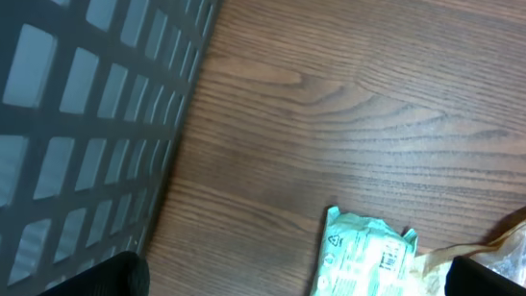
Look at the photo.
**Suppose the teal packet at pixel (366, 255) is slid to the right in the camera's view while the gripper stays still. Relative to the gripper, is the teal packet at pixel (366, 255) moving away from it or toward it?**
away from it

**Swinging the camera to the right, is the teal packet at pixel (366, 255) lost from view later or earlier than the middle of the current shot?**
later

